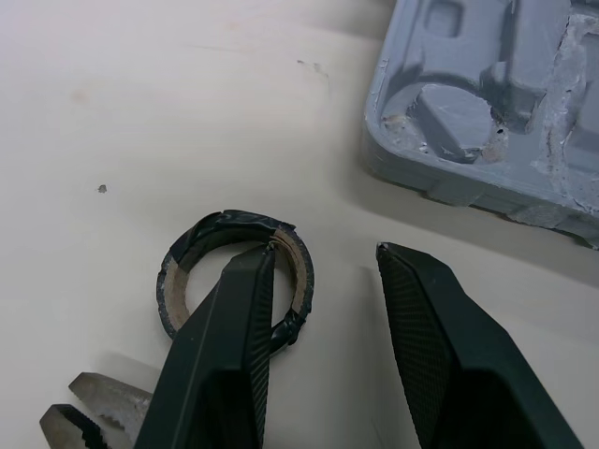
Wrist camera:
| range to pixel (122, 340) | 10.3cm |
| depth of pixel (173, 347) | 6.3cm |
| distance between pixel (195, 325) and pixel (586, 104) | 15.0cm |
